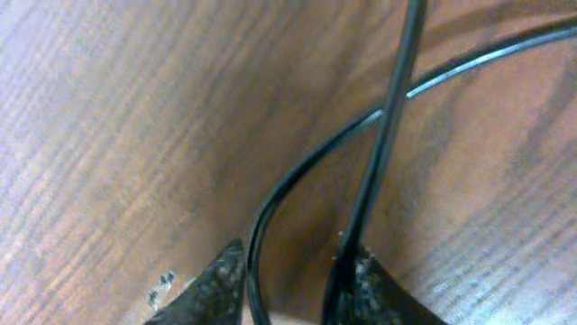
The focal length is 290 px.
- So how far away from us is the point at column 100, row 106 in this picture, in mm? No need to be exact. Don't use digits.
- One hundred thirty millimetres.
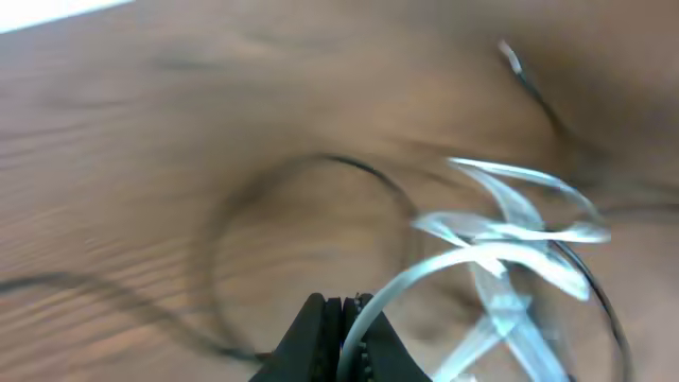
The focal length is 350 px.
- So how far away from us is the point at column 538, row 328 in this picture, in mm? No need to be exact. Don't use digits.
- Two hundred eighty-nine millimetres.
